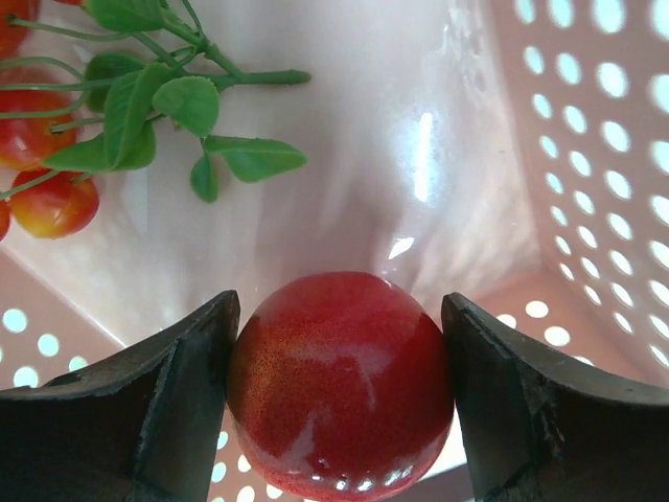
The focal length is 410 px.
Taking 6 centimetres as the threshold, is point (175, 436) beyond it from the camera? yes
